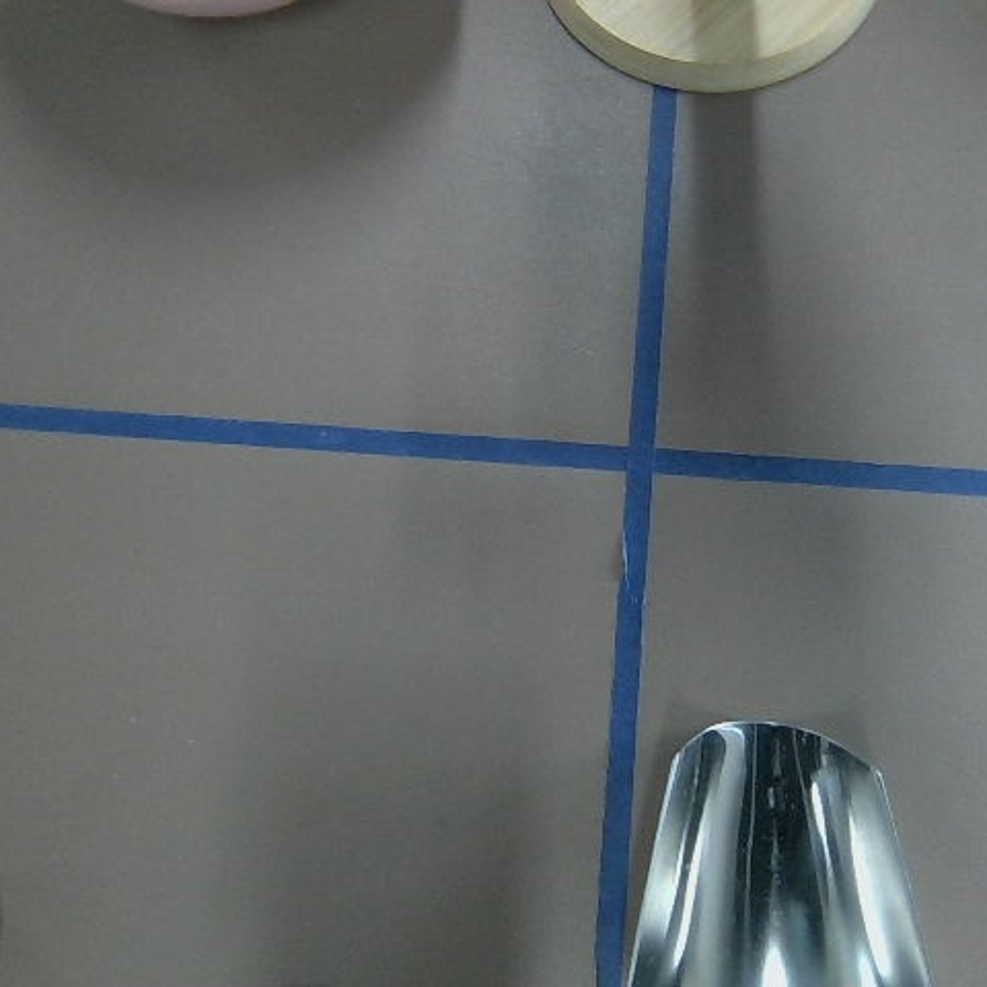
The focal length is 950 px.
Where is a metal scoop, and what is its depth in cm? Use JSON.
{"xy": [776, 889], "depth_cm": 31.7}
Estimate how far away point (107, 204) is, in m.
0.390
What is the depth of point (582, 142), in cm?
38.8
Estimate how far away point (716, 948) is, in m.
0.313
